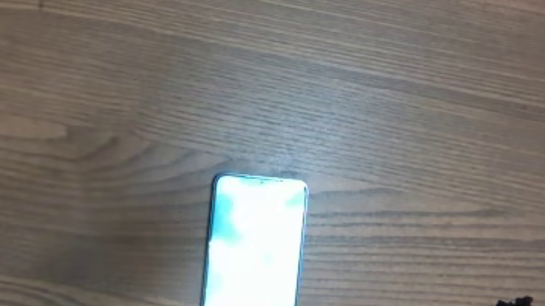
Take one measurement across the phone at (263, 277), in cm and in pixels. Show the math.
True size: about 7.6 cm
Edges: (204, 271), (299, 281)
Apparent size = sqrt((299 - 204)^2 + (281 - 271)^2) = 96 px
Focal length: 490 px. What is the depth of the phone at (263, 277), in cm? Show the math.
Distance = focal length * true size / apparent size = 490 * 7.6 / 96 = 38.8 cm
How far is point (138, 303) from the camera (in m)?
0.39
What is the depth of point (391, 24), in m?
0.42
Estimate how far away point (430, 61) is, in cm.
42.1
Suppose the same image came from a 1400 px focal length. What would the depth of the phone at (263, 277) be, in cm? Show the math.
Distance = focal length * true size / apparent size = 1400 * 7.6 / 96 = 110.8 cm
